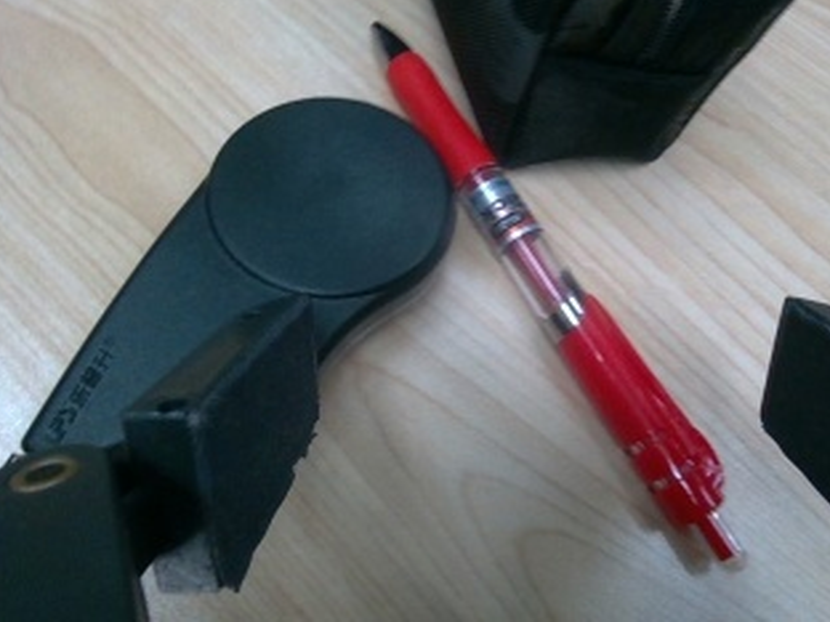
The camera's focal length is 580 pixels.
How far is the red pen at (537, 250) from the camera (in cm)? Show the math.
Physical size ≈ 14.0 cm
Endpoints: (397, 35), (735, 554)
Size in pixels = √((735 − 397)² + (554 − 35)²) = 619 px
Depth = focal length × physical size / size in pixels = 580 × 14.0 / 619 = 13.1 cm
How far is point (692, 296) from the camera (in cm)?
14.1
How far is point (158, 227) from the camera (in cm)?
12.1
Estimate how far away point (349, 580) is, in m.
0.099
